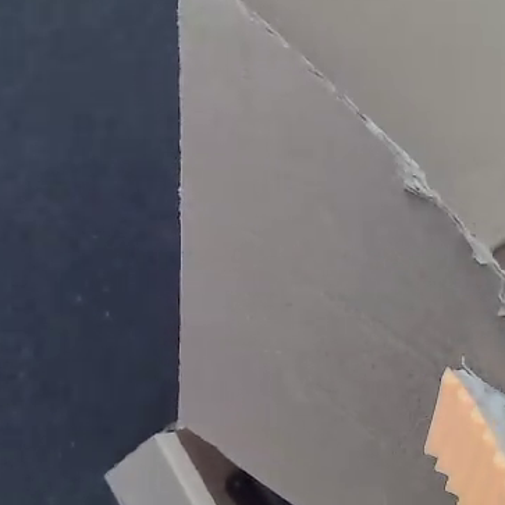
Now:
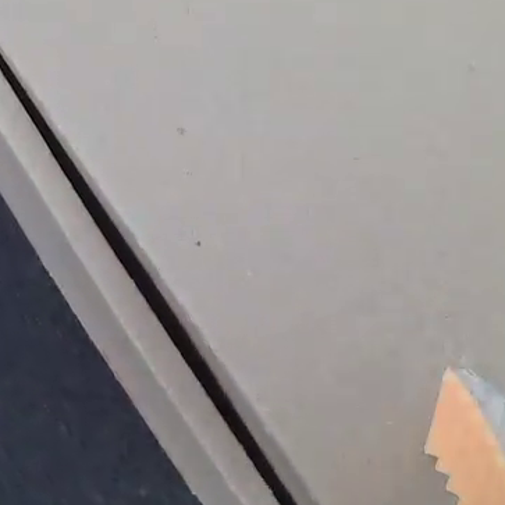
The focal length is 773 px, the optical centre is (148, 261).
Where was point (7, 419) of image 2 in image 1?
out of view
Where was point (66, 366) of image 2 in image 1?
out of view
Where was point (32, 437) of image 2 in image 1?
out of view
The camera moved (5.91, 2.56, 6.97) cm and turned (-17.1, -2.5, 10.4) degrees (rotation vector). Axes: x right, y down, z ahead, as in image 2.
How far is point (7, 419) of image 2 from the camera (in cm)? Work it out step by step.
In image 1: out of view, so can't triangulate
Depth by eye ≈ 21.1 cm
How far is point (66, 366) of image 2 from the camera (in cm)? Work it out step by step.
In image 1: out of view, so can't triangulate
Depth by eye ≈ 21.5 cm
